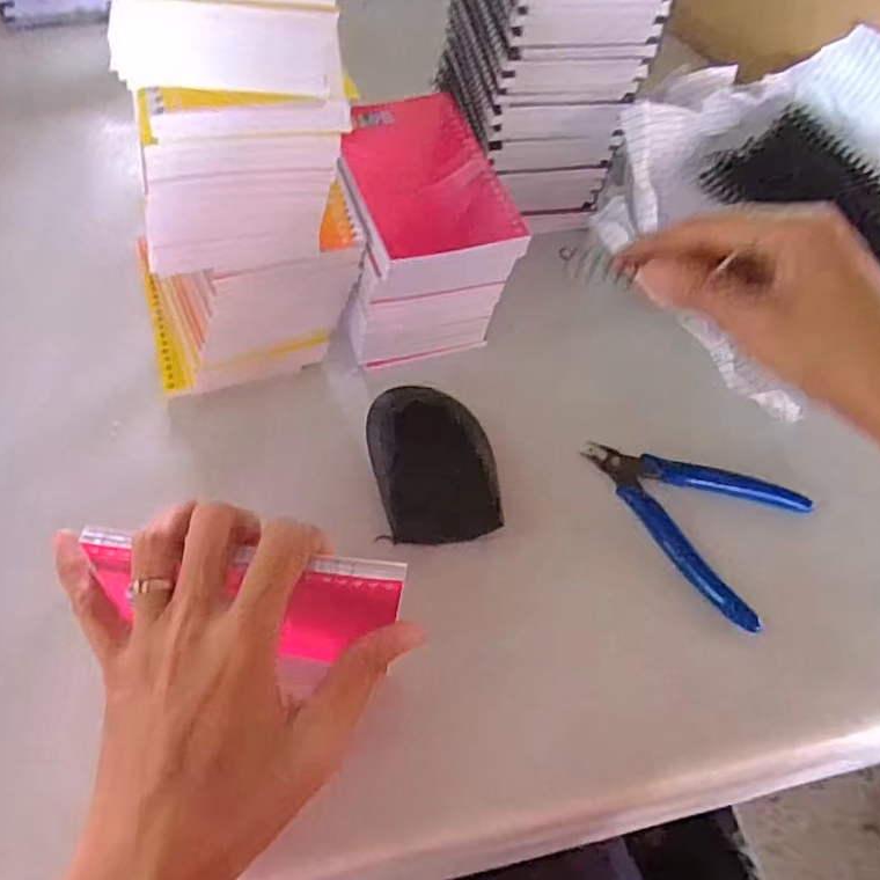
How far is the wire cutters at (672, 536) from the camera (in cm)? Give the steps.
Endpoints: (589, 444), (759, 630)
Real size ≈ 13.7 cm
Size in pixels = √((759 − 589)² + (630 − 444)²) = 252 px
Focal length ≈ 700 px
Depth = focal length × real size ÷ size in pixels = 700 × 13.7 ÷ 252 = 38.1 cm
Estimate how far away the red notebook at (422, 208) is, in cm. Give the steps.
Endpoints: (413, 96), (462, 289)
Real size ≈ 11.3 cm
Size in pixels = √((462 − 413)² + (289 − 96)²) = 199 px
Depth = focal length × real size ÷ size in pixels = 700 × 11.3 ÷ 199 = 39.7 cm
